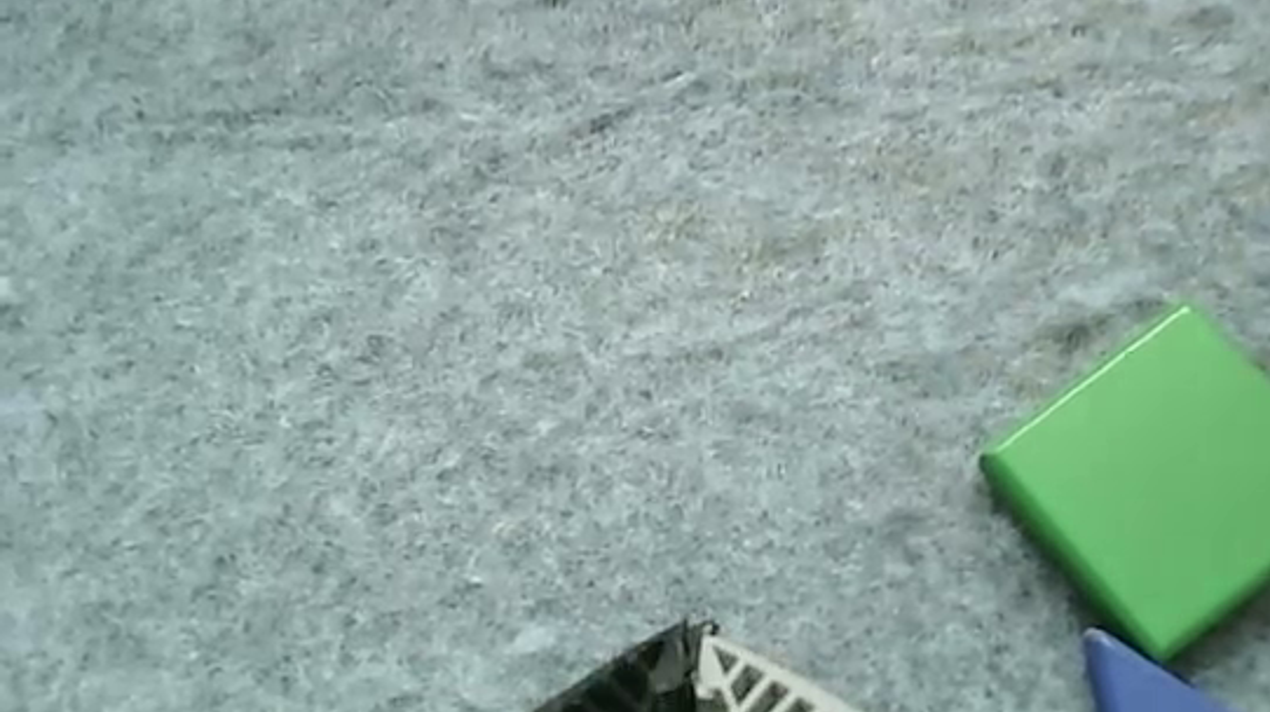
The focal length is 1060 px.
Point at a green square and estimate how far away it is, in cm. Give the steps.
Location: (1172, 478)
Edge pixels: (1088, 377), (1264, 583)
Apparent size = √((1264 - 1088)² + (583 - 377)²) = 271 px
True size ≈ 3.4 cm
Depth = focal length × true size / apparent size = 1060 × 3.4 / 271 = 13.3 cm
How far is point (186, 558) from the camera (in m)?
0.17
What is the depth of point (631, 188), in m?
0.17
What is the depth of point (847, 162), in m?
0.16
